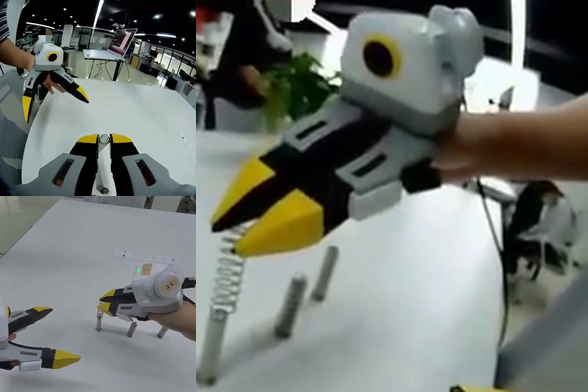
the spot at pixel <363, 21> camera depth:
0.204 m
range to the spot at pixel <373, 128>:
0.240 m
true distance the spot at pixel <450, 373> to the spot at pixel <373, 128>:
0.227 m
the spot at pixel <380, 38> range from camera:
0.199 m
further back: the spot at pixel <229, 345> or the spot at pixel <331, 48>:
The spot at pixel <331, 48>
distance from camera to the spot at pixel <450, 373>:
0.308 m
